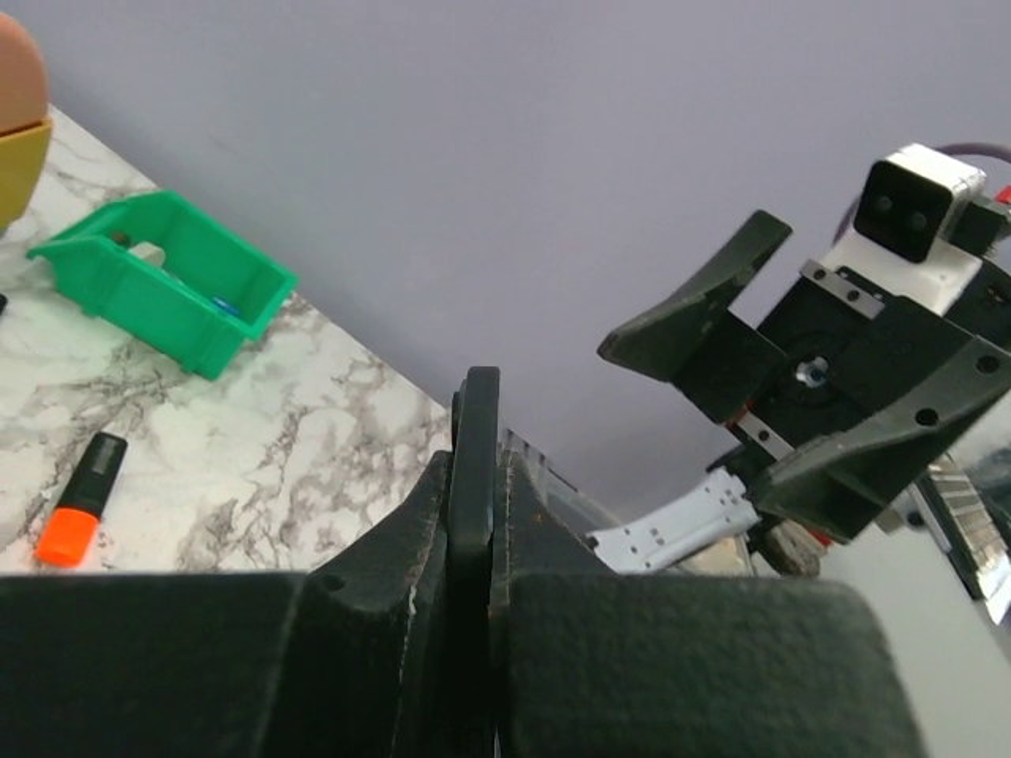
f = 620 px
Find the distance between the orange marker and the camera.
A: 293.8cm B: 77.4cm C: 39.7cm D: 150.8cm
C: 39.7cm
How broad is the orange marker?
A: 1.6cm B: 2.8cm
B: 2.8cm
